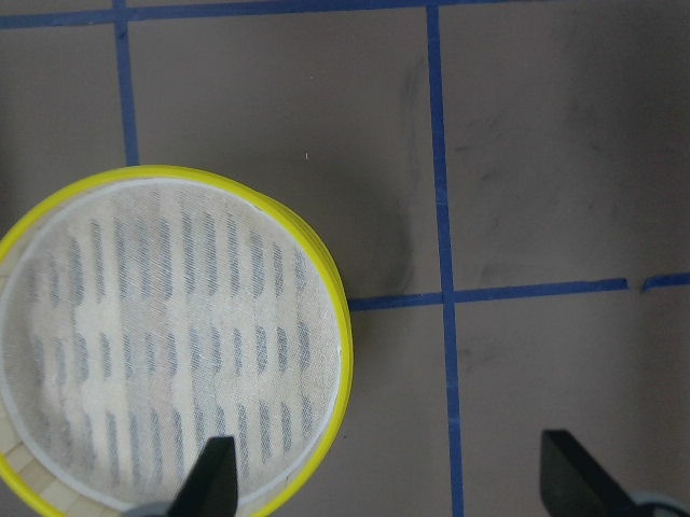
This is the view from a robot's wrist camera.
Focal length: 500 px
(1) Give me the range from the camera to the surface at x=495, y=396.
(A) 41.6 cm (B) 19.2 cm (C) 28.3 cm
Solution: (A) 41.6 cm
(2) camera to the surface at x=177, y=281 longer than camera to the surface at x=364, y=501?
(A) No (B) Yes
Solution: (A) No
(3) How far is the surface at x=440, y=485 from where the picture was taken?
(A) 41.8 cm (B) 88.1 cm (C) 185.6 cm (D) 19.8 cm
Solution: (A) 41.8 cm
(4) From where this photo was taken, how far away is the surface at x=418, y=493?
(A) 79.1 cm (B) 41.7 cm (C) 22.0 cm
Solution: (B) 41.7 cm
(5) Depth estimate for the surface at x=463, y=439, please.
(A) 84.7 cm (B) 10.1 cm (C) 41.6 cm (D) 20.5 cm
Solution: (C) 41.6 cm
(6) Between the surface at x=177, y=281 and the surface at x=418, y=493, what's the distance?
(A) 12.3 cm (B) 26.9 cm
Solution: (B) 26.9 cm
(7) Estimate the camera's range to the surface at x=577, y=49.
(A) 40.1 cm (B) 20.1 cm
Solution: (A) 40.1 cm
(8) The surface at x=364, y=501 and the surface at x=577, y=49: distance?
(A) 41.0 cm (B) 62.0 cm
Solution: (A) 41.0 cm
